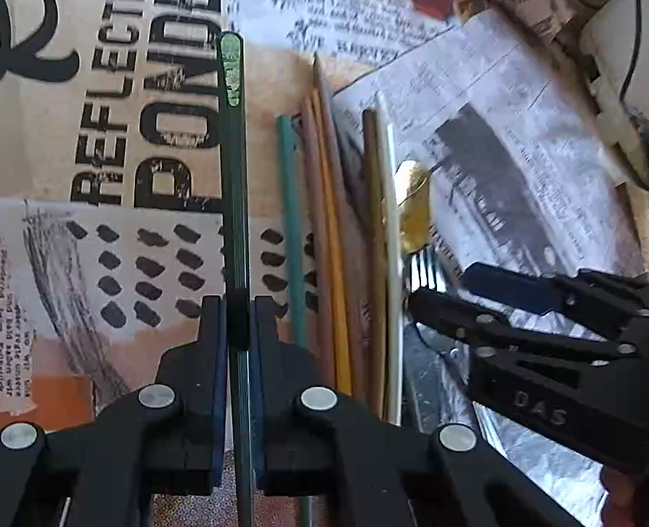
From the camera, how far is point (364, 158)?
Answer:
approx. 23.3cm
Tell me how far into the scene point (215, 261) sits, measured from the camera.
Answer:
approx. 19.0cm
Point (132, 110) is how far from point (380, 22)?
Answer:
approx. 19.2cm
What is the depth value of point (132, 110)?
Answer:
approx. 19.0cm
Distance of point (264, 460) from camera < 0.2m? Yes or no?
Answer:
yes
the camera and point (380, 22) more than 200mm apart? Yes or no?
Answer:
yes
